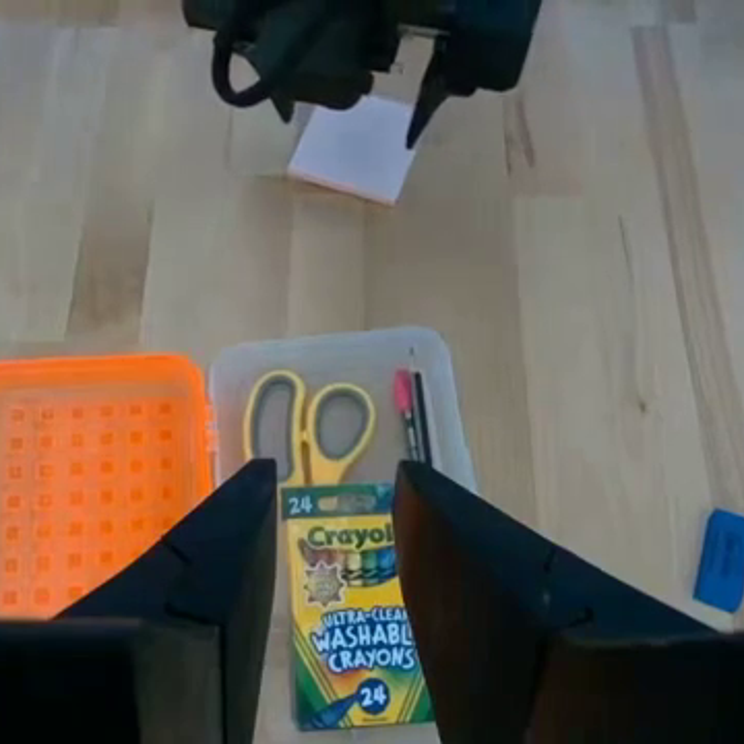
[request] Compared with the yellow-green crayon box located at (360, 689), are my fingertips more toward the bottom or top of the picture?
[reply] top
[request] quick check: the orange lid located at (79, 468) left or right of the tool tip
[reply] left
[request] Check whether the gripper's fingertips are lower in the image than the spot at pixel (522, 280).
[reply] yes
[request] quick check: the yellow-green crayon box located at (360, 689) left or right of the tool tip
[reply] right
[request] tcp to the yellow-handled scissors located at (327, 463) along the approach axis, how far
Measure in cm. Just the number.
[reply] 23.5
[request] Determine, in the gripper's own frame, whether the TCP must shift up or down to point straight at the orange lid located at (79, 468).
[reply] down
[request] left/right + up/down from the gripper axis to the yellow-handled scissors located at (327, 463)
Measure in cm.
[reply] 1.7 to the right and 11.5 down
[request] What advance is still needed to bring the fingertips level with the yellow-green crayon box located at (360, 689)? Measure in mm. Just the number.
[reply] 144
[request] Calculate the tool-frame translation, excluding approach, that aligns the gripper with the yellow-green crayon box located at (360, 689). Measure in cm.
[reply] 2.8 to the right and 18.4 down
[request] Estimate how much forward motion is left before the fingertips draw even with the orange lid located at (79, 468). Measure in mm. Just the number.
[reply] 243
